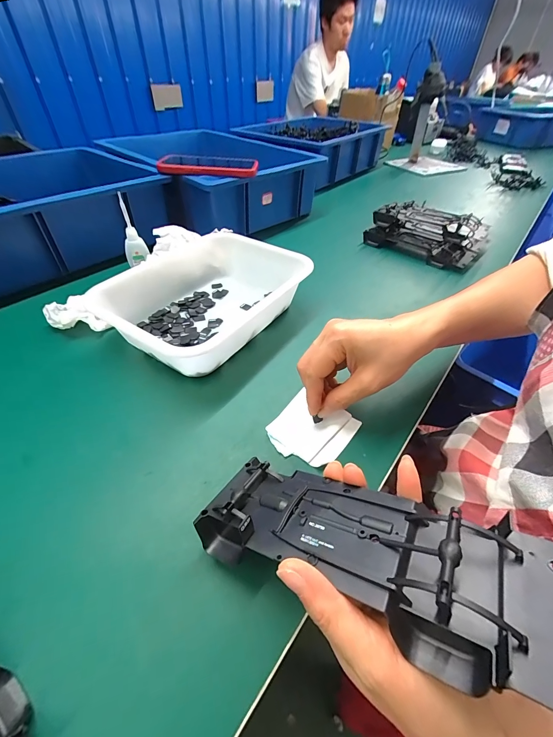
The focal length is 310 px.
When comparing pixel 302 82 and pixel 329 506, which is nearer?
pixel 329 506

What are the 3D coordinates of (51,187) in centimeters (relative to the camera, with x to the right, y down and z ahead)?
(-45.3, -36.4, 61.9)

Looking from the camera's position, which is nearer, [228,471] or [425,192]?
[228,471]

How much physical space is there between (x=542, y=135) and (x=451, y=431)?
1.710 metres

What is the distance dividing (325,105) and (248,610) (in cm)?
259.5

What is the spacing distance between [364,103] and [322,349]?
136.2 centimetres

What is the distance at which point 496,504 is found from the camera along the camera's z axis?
22.7 centimetres

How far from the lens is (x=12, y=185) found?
596 millimetres

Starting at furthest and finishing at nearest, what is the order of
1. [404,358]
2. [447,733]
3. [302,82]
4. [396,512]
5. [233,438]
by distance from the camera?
[302,82]
[233,438]
[404,358]
[396,512]
[447,733]

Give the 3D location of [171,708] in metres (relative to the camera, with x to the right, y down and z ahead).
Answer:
(-0.057, 0.187, 0.168)

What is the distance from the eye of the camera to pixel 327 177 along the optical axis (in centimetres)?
87.2

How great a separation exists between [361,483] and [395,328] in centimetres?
13.3

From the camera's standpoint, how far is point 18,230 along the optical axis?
0.413 meters

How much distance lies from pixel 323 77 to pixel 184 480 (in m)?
2.833

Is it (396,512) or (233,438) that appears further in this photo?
(233,438)

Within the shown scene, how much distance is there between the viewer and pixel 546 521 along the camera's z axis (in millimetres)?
186

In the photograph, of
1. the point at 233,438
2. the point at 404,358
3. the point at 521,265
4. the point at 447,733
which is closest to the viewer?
the point at 447,733

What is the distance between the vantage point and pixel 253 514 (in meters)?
0.205

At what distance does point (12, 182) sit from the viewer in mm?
592

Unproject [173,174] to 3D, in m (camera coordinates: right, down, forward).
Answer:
(-0.174, -0.330, 0.522)

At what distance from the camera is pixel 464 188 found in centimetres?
103.6

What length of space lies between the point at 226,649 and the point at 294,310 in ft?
1.165

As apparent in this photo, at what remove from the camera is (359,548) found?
169 mm
